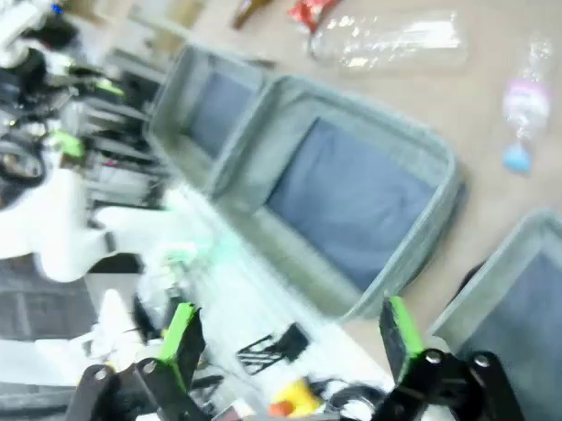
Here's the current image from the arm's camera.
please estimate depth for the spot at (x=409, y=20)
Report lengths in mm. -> 403 mm
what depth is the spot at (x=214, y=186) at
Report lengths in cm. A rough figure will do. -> 48 cm
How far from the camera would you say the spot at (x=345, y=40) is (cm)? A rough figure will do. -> 47 cm
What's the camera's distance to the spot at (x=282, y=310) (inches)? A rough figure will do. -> 26 in
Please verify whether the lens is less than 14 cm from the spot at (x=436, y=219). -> no
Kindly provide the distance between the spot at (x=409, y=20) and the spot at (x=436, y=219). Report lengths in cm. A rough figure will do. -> 30 cm
